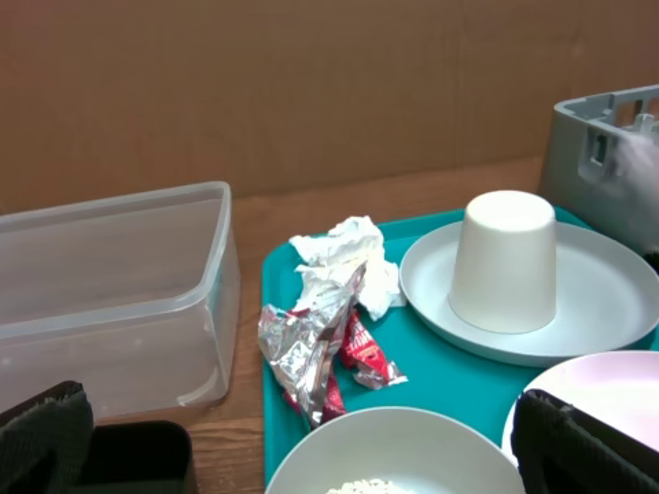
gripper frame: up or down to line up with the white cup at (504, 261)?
down
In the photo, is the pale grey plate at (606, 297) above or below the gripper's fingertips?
above
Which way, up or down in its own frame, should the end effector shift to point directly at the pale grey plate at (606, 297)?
down
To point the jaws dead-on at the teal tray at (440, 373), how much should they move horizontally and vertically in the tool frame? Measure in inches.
3.7in right and 5.4in down
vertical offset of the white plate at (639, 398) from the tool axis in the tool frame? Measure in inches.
4.6in down
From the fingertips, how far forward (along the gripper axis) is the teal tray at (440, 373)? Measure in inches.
6.4in
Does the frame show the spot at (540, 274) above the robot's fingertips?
yep
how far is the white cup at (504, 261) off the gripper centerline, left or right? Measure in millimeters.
134mm right
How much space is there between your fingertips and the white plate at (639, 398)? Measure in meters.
0.257m
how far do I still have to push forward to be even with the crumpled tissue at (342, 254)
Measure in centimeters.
25.8cm
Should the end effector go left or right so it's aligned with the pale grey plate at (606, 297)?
right
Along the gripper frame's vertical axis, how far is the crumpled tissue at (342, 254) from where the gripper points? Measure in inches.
3.7in down
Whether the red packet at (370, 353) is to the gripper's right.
yep
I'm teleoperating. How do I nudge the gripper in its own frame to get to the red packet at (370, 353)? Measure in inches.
1.8in right, 5.0in down and 6.8in forward
